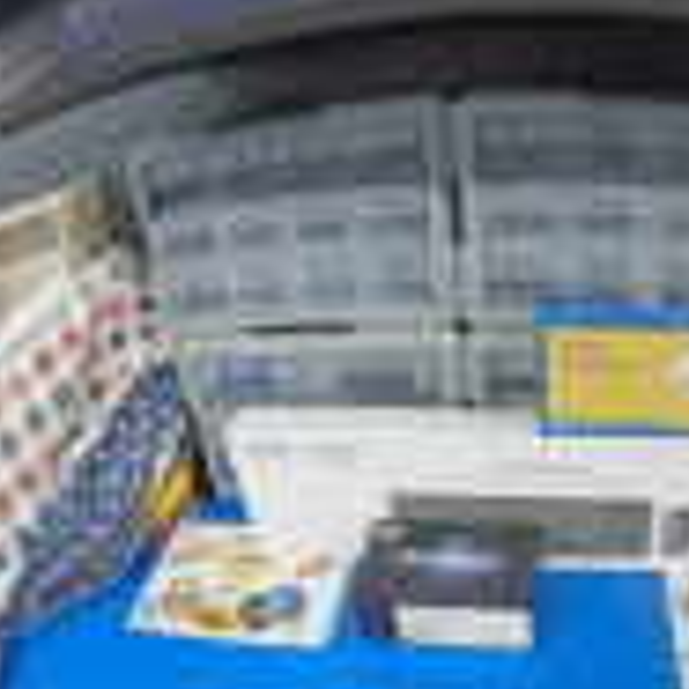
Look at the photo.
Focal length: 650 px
I'd like to know which is nearer the camera: point (292, 551) or point (492, 492). Point (492, 492)
Identify the one closer to the camera: point (233, 211) or point (292, 33). Point (292, 33)
Estimate the distance from the camera to point (114, 18). About 42.7 centimetres
How far is point (233, 640) from me, looking through this camera? About 51.5 centimetres
Let me know the depth of point (529, 300). About 48.7 centimetres
